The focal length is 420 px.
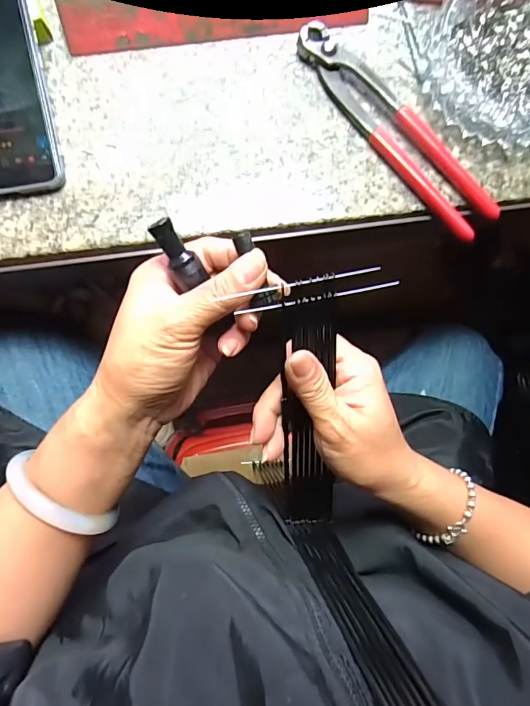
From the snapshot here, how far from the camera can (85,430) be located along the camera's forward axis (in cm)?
22.2

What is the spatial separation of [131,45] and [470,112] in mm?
260

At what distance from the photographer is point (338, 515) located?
13.29 inches

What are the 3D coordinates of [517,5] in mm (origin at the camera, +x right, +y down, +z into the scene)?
(197, -271, 329)

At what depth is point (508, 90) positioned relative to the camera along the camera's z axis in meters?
0.33

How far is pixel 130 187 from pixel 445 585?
12.92 inches

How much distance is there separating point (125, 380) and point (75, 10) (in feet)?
0.93

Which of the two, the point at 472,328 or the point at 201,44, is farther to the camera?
the point at 472,328

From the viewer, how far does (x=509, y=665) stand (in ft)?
0.62

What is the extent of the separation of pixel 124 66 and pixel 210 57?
0.07 metres

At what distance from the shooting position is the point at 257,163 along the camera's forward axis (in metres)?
0.32

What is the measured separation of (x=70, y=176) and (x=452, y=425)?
1.432ft

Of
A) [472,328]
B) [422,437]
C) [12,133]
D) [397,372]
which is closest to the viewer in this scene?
[12,133]

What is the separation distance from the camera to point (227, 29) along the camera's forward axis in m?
0.33

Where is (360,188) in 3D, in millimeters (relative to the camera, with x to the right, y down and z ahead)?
(72, -124, 319)

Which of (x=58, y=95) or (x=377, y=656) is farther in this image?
(x=58, y=95)

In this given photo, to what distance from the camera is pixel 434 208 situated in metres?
0.31

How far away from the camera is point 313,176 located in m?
0.32

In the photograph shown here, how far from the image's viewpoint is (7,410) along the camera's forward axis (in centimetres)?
37.1

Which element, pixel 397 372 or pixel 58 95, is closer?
pixel 58 95

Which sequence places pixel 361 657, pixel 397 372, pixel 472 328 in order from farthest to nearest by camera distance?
pixel 472 328
pixel 397 372
pixel 361 657

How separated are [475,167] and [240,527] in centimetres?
33.7

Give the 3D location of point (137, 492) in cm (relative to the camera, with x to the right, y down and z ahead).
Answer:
(-12.2, 13.4, 40.6)
